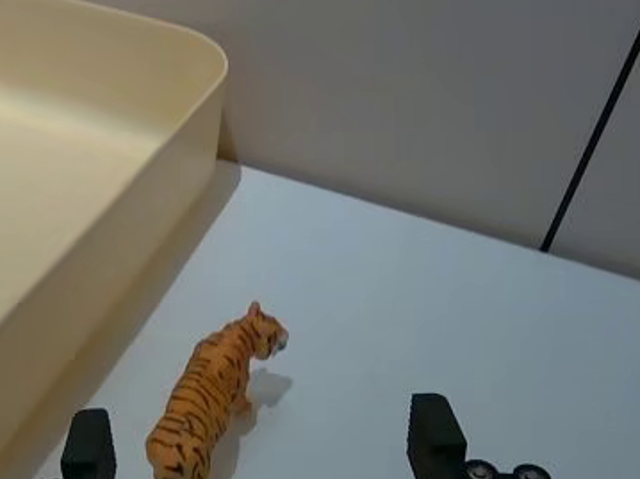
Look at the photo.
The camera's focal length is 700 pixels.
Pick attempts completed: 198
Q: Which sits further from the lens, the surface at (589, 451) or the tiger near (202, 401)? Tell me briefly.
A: Looks like the surface at (589, 451).
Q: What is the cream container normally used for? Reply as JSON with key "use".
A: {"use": "holding or storing items"}
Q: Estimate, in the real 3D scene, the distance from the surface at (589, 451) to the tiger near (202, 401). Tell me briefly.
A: Roughly 18.4 centimeters.
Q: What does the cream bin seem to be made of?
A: Smooth plastic
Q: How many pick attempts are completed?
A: 198 attempts
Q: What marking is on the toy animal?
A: It has dark stripes over an orange body.
